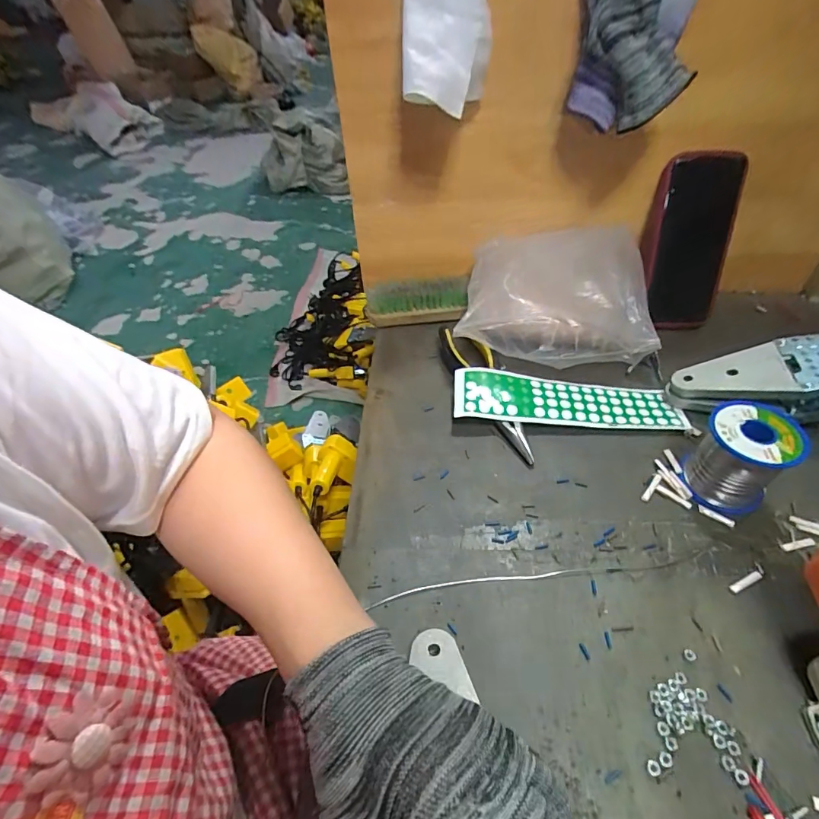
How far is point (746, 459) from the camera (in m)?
0.323
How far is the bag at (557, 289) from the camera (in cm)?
48.2
